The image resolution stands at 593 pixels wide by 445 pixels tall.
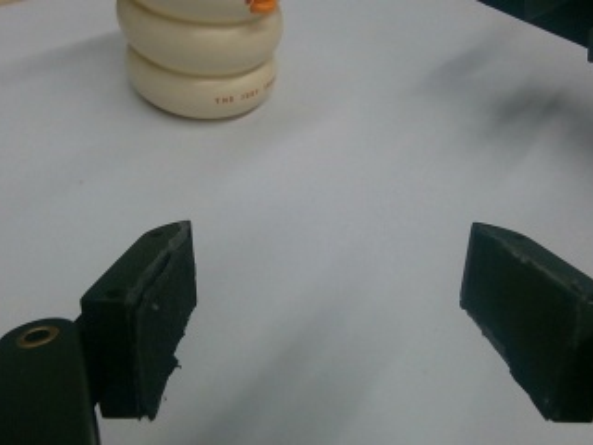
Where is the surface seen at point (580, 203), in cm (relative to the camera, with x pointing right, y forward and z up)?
(20.6, 29.0, 1.4)

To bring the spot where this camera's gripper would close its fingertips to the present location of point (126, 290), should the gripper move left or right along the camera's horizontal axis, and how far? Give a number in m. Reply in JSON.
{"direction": "left", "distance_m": 0.038}

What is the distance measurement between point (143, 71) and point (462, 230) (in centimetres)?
22.1

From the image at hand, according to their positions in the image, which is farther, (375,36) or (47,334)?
(375,36)

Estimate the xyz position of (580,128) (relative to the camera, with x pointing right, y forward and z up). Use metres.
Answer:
(0.252, 0.355, 0.083)

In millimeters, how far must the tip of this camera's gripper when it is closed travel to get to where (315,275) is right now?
99

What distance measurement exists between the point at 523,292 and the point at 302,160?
0.197 metres

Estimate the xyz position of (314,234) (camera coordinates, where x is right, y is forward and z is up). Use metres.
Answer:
(0.010, 0.227, -0.007)

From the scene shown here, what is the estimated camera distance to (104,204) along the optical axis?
214 millimetres

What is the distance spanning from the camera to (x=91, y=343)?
0.068 m

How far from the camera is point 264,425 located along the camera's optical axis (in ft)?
0.529

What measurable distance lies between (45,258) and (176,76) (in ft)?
0.413

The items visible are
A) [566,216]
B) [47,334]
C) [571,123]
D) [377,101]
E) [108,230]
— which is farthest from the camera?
[571,123]

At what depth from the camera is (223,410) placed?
16.2 centimetres

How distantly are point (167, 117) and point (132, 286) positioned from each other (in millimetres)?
219

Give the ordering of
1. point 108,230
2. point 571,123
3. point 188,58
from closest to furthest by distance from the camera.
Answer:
point 108,230, point 188,58, point 571,123

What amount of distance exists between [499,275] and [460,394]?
0.124 metres

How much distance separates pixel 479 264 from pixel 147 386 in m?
0.075

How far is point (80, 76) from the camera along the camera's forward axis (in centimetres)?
27.6

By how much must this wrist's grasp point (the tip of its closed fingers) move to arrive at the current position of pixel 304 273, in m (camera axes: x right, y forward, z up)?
(-0.005, 0.097, -0.019)

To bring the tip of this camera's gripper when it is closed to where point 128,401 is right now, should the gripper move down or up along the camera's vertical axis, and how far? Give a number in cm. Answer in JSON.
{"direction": "down", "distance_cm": 2.4}

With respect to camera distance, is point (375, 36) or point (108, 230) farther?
point (375, 36)

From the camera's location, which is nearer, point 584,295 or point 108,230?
point 584,295

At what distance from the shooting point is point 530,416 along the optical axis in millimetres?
184

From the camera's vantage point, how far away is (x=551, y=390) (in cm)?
7.2

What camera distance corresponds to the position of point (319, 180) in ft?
0.836

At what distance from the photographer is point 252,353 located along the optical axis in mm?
179
